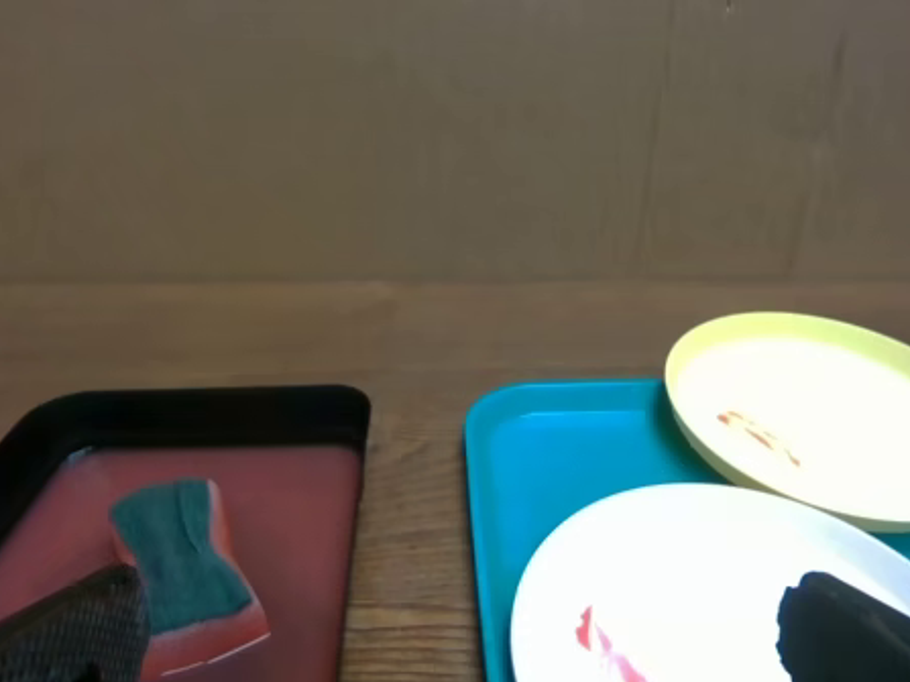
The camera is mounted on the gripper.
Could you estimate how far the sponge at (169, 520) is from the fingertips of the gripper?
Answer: It measures 246 mm.
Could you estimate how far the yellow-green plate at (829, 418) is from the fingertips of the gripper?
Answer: It measures 377 mm.
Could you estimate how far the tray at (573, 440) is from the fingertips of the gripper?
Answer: It measures 310 mm.
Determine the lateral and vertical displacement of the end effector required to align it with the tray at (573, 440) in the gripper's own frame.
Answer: Shift 63 mm right and 142 mm down.
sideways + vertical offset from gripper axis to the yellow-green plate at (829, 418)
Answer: You'd move 220 mm right and 131 mm down.
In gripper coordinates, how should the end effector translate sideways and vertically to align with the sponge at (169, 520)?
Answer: Shift 135 mm left and 120 mm down.
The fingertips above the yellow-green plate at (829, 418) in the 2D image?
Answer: No.
